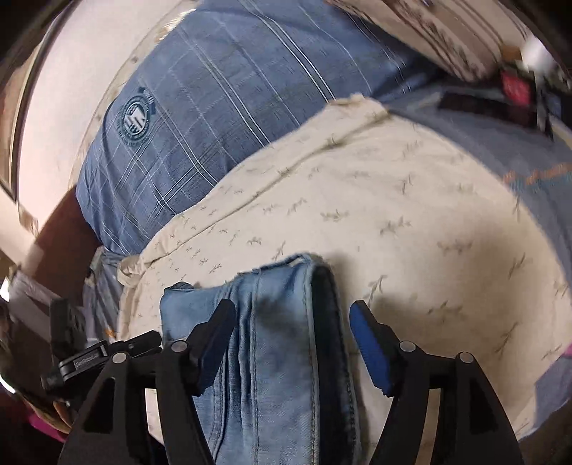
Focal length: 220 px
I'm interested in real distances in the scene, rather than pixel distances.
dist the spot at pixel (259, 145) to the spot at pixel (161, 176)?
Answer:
27.0 centimeters
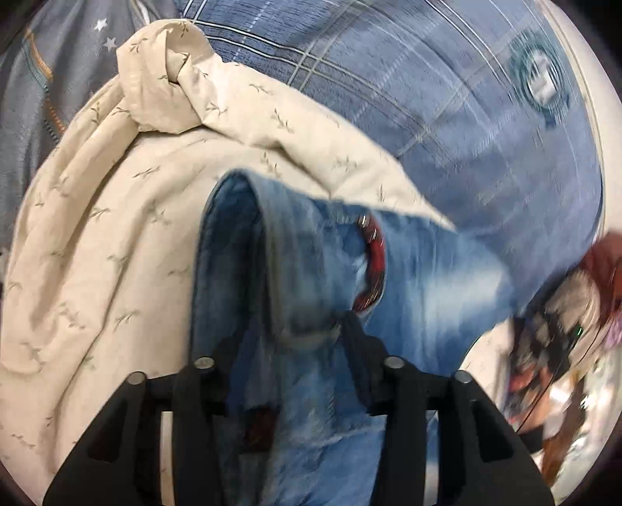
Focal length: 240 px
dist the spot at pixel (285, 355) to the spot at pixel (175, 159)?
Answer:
15.6 centimeters
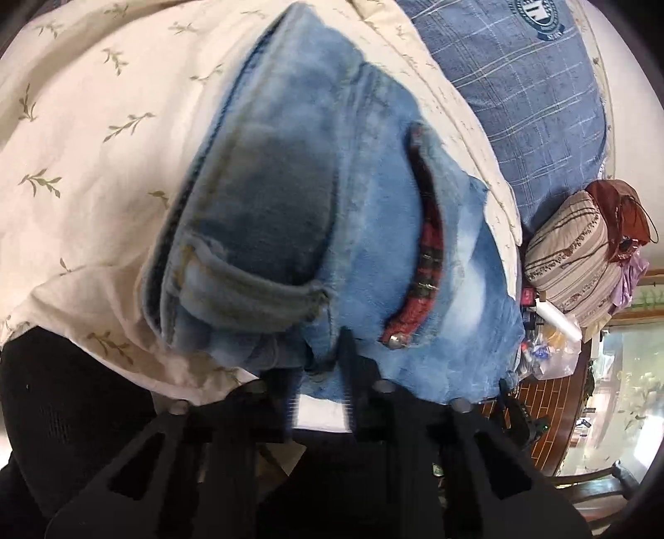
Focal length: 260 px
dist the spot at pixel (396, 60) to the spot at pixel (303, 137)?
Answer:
25.5 centimeters
